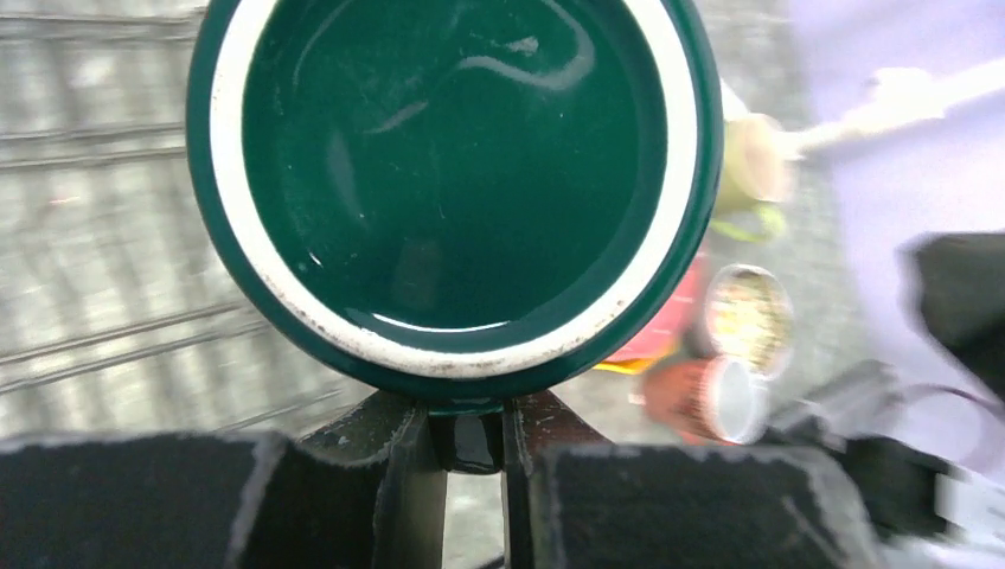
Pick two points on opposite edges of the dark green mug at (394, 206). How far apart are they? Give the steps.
Actual size: about 8.0 cm
Opposite edges: (200, 206), (711, 206)
Size in the image = 711 - 200 = 511 px
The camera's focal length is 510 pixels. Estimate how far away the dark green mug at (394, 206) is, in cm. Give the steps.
Distance from the camera = focal length * actual size / size in the image = 510 * 8.0 / 511 = 8.0 cm
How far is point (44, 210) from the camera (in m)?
0.281
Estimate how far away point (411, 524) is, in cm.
6.8
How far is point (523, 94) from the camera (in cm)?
8.1
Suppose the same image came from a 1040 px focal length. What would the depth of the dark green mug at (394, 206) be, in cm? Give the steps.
Distance from the camera = focal length * actual size / size in the image = 1040 * 8.0 / 511 = 16.3 cm
